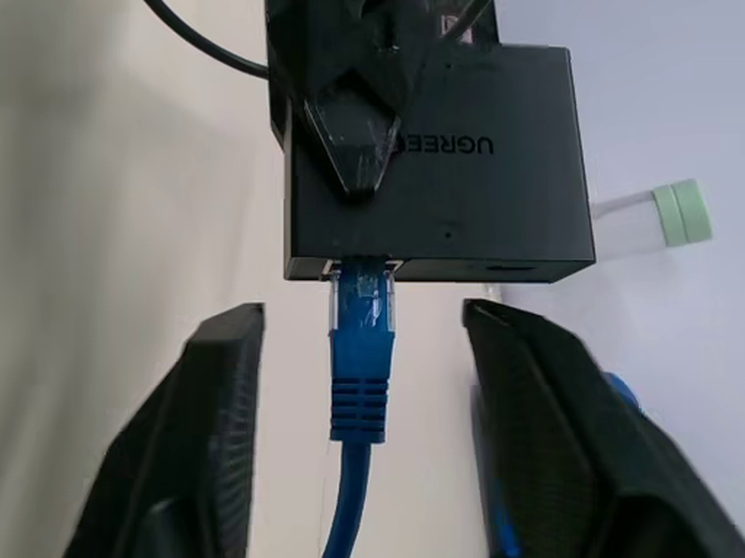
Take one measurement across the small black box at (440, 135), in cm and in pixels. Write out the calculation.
Physical span: about 5.0 cm
Endpoints: (440, 47), (440, 281)
Span in pixels = 281 - 47 = 234 px
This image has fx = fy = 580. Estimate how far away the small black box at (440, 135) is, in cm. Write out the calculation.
Depth = focal length * physical span / span in pixels = 580 * 5.0 / 234 = 12.4 cm
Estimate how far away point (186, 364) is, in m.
0.075
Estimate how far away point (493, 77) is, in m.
0.124
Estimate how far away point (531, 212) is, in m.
0.116
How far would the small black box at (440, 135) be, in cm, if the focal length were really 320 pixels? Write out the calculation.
Depth = focal length * physical span / span in pixels = 320 * 5.0 / 234 = 6.8 cm
